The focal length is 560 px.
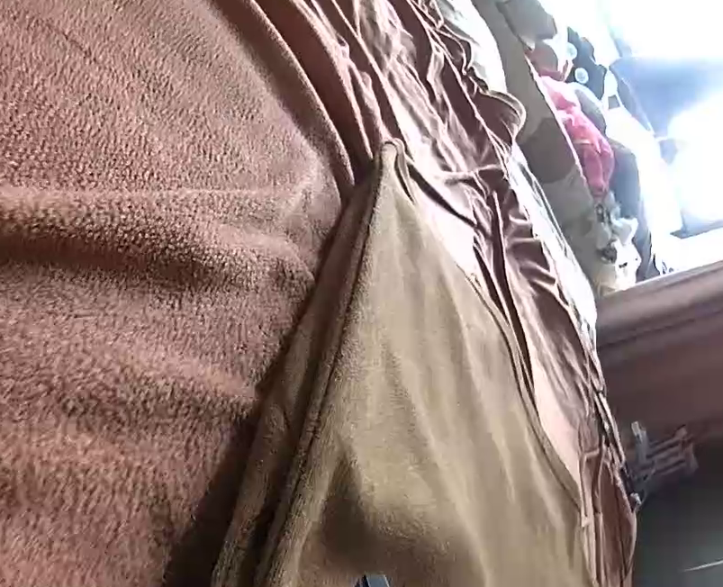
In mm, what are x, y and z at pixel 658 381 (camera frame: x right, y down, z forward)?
(1113, 252, 1848)

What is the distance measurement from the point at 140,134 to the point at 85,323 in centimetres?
7.3

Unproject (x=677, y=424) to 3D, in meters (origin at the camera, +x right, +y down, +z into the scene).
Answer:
(1.273, 0.425, 1.917)

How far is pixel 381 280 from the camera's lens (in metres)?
0.23

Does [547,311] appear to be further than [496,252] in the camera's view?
Yes

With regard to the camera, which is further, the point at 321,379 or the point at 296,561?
the point at 321,379

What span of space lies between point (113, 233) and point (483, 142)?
0.69 meters

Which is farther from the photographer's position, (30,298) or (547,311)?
(547,311)

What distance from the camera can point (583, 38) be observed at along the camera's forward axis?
1.96m

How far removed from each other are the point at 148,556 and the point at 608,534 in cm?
90.0

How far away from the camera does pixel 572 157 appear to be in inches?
66.60

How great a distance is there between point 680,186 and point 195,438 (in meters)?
2.67

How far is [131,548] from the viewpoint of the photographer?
9.1cm

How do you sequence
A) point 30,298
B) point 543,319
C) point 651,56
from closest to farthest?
point 30,298
point 543,319
point 651,56

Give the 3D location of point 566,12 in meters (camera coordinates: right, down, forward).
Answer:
(0.861, -1.213, 1.987)

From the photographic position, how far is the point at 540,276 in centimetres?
77.1

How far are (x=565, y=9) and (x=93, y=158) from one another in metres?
2.38

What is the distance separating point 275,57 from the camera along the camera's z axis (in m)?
0.26

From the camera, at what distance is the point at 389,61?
58.3 cm

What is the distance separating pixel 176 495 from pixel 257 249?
8.7 cm

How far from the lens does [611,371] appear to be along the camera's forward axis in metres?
1.86

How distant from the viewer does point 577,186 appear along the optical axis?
68.26 inches

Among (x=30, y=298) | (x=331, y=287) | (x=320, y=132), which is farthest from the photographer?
(x=320, y=132)
